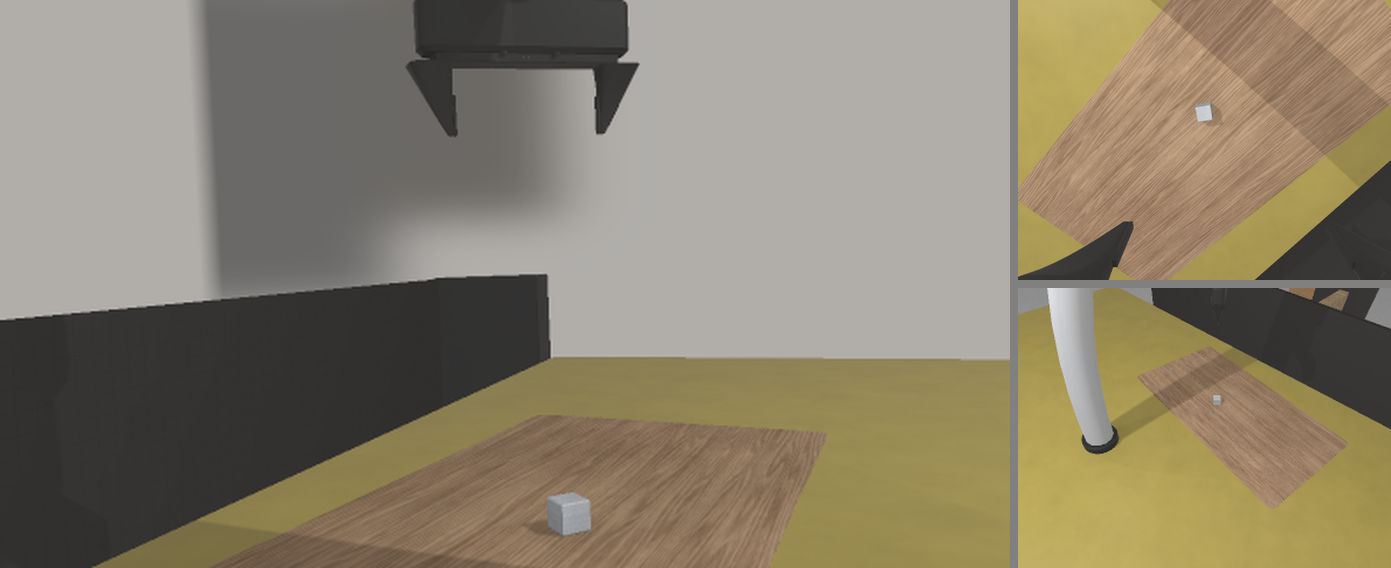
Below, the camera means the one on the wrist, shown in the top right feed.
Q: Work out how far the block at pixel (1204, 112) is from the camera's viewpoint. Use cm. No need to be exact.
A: 36 cm
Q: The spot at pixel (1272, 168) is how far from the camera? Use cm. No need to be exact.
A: 41 cm
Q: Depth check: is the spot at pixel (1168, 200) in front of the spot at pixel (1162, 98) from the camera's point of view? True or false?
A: false
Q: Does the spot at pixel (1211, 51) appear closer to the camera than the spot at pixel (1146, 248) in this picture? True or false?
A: true
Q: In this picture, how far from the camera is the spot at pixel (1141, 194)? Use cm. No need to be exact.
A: 43 cm
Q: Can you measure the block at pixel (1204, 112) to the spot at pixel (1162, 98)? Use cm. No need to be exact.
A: 7 cm
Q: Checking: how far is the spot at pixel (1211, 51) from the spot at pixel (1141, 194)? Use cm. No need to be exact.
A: 25 cm
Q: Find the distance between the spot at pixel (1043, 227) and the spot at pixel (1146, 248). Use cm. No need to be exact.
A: 19 cm
